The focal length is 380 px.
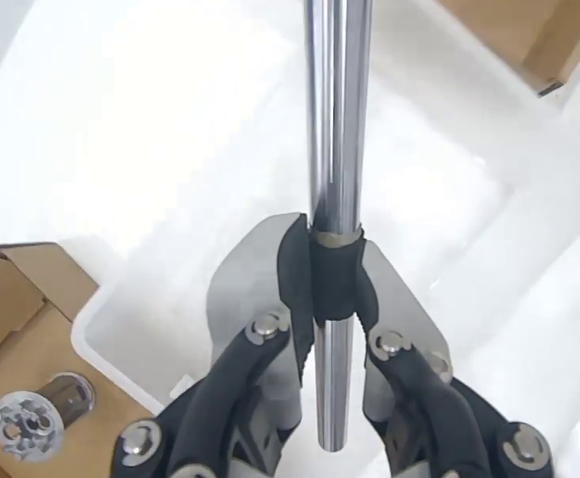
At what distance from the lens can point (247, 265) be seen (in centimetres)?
11.0

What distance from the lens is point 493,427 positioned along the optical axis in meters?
0.075

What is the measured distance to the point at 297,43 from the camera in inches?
11.80

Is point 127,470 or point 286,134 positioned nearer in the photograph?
point 127,470

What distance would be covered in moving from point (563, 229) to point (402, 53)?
195 mm

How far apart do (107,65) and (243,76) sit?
12.0 cm

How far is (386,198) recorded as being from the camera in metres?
0.305

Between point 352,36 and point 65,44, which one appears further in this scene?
point 65,44

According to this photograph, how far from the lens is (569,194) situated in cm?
29.4

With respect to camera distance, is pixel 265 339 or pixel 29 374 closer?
pixel 265 339

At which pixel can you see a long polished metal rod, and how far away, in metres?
(335, 67), 0.098 metres

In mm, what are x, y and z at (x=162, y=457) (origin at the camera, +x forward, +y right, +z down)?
(71, -25, 42)

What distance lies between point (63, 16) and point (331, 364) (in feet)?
1.261

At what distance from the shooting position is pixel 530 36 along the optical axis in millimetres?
289

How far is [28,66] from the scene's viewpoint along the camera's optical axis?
348mm

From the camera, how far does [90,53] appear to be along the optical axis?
0.329m

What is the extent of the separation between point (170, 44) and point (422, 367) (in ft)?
1.065

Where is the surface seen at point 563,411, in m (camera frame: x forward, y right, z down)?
(0.311, 0.243, 0.153)
